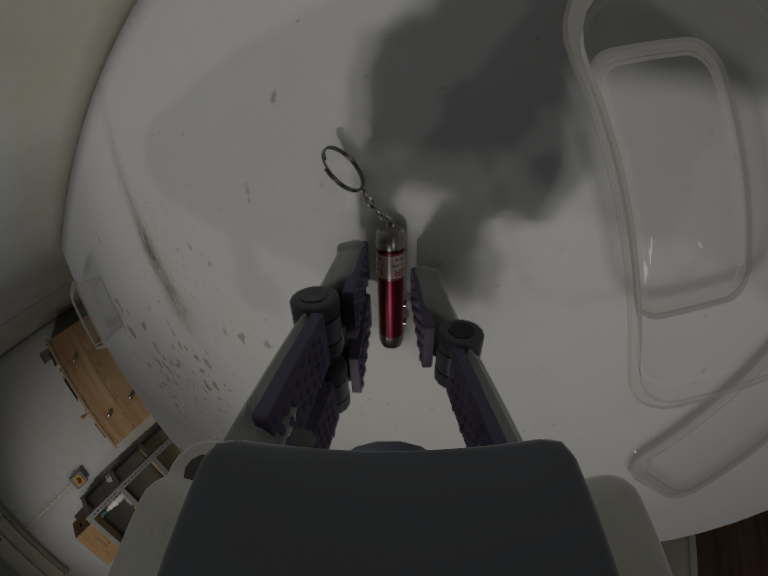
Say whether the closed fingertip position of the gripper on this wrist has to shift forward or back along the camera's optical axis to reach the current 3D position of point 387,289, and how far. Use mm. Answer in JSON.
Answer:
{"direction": "forward", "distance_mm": 24}

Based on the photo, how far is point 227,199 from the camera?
196 mm

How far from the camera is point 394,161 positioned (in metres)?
0.141

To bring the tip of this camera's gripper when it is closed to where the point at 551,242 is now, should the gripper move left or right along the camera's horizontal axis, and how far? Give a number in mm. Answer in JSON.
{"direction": "right", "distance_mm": 72}

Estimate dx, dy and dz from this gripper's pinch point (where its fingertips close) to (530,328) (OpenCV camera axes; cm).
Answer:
(7.2, 1.4, 1.6)

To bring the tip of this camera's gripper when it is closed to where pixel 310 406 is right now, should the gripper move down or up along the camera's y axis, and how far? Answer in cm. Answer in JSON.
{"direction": "down", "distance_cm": 2.4}

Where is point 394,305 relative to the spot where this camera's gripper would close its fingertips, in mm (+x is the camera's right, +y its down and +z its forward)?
(3, 2, 29)

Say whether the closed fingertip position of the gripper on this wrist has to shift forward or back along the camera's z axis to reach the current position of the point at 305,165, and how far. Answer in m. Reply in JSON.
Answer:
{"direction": "forward", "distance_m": 0.028}

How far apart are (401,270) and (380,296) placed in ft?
0.059

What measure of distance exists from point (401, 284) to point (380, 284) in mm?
10

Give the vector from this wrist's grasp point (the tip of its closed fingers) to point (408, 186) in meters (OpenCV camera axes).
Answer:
(0.009, -0.054, 0.011)

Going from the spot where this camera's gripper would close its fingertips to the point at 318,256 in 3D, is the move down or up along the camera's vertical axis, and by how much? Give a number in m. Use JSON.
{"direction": "up", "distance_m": 0.025}

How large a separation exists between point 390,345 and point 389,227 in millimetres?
65

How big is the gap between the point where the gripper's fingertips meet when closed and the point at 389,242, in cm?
3.0

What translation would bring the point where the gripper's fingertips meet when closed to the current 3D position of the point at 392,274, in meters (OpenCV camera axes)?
(0.001, -0.013, 0.020)

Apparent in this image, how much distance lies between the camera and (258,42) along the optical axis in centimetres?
13.5

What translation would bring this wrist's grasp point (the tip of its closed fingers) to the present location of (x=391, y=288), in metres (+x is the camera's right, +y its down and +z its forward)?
(0.001, -0.007, 0.024)

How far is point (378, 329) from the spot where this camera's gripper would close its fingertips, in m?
0.060

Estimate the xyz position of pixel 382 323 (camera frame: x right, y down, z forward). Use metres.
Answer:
(-0.001, 0.019, 0.168)

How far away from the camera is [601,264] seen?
120 mm
